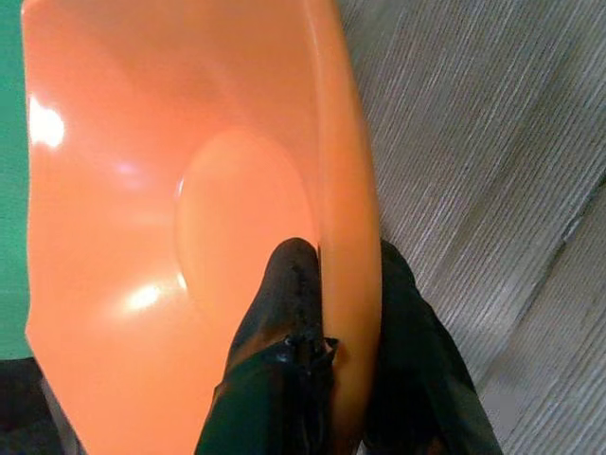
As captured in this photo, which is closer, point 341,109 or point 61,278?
point 341,109

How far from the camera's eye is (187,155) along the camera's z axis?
173 mm

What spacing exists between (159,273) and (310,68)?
15.2 centimetres

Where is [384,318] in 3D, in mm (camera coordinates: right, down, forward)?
(13, 16, 63)

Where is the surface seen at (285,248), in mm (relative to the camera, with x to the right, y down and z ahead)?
(-4, 5, 82)

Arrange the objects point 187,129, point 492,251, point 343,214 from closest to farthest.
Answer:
point 343,214 → point 492,251 → point 187,129

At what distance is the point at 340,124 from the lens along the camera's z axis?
2.51 inches

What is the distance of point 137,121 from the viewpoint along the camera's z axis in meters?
0.175

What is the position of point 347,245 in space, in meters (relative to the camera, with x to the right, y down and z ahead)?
(0.007, 0.004, 0.061)

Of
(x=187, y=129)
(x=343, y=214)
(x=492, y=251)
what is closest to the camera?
(x=343, y=214)

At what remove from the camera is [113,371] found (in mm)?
179

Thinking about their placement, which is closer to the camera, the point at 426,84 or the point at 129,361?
the point at 426,84

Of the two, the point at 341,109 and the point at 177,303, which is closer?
the point at 341,109

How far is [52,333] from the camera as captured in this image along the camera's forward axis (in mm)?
186

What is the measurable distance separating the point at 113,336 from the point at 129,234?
1.96 inches

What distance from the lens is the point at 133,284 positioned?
19.1cm

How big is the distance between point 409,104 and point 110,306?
168 mm

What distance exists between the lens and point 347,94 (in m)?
0.065

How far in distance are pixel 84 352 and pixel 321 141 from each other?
6.98 inches

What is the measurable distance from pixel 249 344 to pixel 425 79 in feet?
0.408

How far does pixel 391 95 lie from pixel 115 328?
0.167 meters

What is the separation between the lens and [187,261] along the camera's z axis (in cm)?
18.4

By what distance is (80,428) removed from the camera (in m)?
0.164
